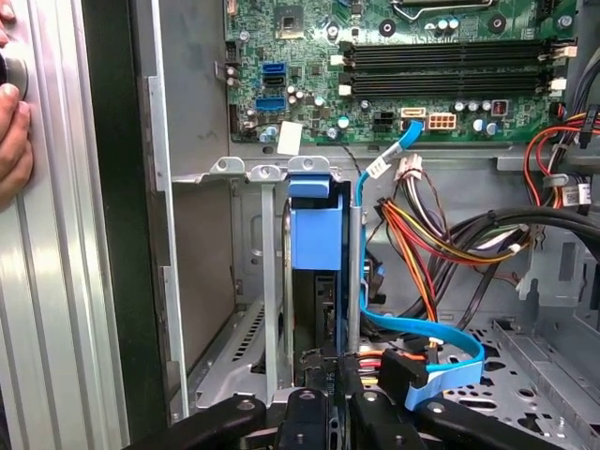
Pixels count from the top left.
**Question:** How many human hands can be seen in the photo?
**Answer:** There is one hand, partly in view at the left edge.

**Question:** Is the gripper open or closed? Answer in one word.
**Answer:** Closed

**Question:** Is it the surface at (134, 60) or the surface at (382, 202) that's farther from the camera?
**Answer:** surface at (382, 202)

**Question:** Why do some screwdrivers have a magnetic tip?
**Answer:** A magnetic tip holds steel screws in place so they are less likely to drop.

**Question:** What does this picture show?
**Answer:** A black gripper is reaching into an open computer case with a green circuit board, a blue plastic drive holder and bundles of coloured cables.

